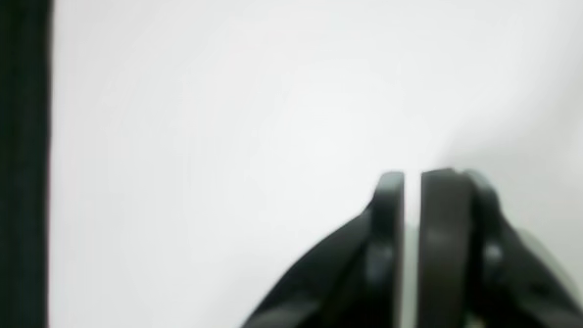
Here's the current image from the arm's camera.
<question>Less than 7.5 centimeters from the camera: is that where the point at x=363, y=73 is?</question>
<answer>no</answer>
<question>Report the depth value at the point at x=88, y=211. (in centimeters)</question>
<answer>18.2</answer>
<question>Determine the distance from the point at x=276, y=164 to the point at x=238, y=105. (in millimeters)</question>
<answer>21</answer>
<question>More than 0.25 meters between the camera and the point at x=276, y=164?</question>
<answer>no</answer>
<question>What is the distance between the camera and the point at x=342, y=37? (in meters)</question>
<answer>0.158</answer>
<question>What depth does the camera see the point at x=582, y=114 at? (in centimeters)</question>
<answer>12.8</answer>
